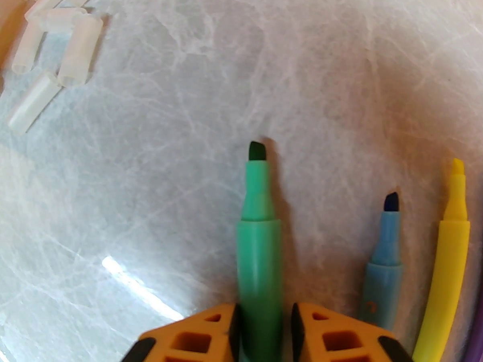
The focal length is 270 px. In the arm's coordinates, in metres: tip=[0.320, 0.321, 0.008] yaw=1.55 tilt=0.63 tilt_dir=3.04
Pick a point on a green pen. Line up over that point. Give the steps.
Green pen: pixel (257, 240)
Where the gripper would land: (265, 305)
Offset right in the picture ≈ -0.004 m
Offset up in the picture ≈ 0.026 m
Picture right, in the arm's axes = (cos(yaw), sin(yaw)) = (cos(1.55), sin(1.55)) = (0.021, 1.000)
Picture up, in the arm's axes = (-sin(yaw), cos(yaw)) = (-1.000, 0.021)
Move = offset right × picture right + offset up × picture up = -0.004 × (0.021, 1.000) + 0.026 × (-1.000, 0.021) = (-0.026, -0.003) m
New position = tip + move = (0.320, 0.321) + (-0.026, -0.003) = (0.294, 0.318) m
Distance to move = √((-0.026)² + (-0.003)²) = 0.026 m
Lined up before moving (within 0.02 m)? 0.026 ≥ 0.02, so no
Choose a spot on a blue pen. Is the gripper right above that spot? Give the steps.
Blue pen: pixel (385, 264)
Where the gripper would land: (265, 305)
Offset right in the picture ≈ 0.043 m
Offset up in the picture ≈ 0.014 m
Picture right, in the arm's axes = (cos(yaw), sin(yaw)) = (cos(1.55), sin(1.55)) = (0.021, 1.000)
Picture up, in the arm's axes = (-sin(yaw), cos(yaw)) = (-1.000, 0.021)
Move = offset right × picture right + offset up × picture up = 0.043 × (0.021, 1.000) + 0.014 × (-1.000, 0.021) = (-0.013, 0.043) m
New position = tip + move = (0.320, 0.321) + (-0.013, 0.043) = (0.307, 0.364) m
Distance to move = √((-0.013)² + 0.043²) = 0.045 m
Lined up (within 0.02 m)? 0.045 ≥ 0.02, so no
